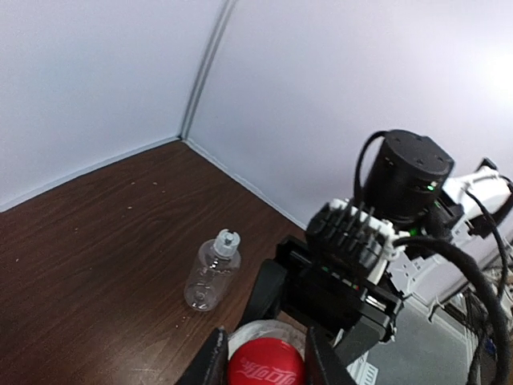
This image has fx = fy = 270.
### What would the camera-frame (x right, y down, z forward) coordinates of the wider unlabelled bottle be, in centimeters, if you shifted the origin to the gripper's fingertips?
(-7.8, 5.5, 29.4)

